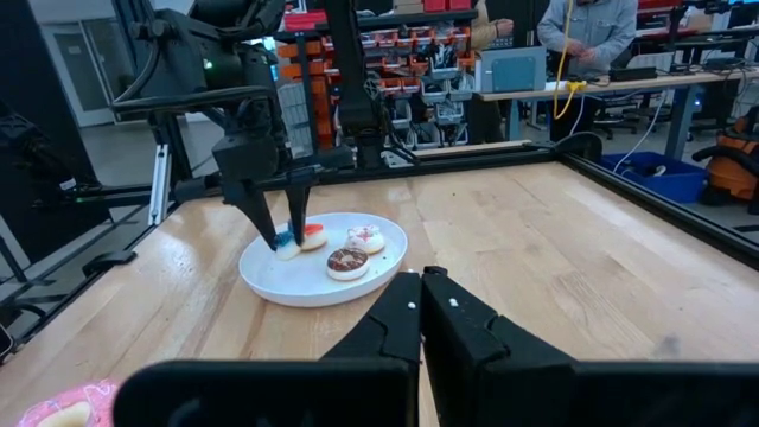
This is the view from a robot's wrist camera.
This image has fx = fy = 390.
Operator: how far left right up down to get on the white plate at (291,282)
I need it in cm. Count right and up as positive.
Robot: [-11.1, -16.4]
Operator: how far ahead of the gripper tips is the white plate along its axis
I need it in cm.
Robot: 27.4
